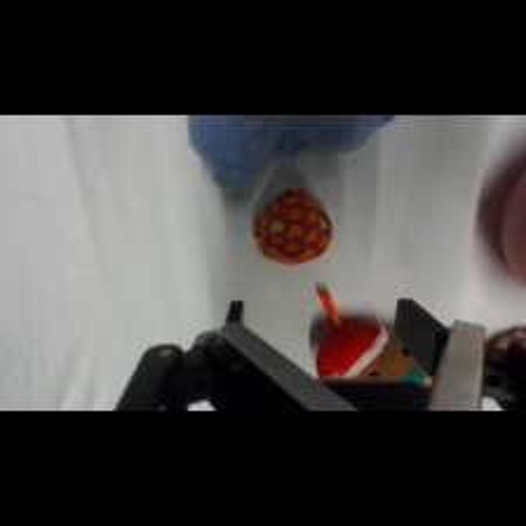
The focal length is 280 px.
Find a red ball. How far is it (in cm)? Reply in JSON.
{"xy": [292, 226], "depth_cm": 22.4}
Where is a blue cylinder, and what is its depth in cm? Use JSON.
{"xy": [287, 146], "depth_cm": 22.0}
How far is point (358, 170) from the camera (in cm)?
25.9
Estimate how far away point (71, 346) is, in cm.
32.5
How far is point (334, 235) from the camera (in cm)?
27.8
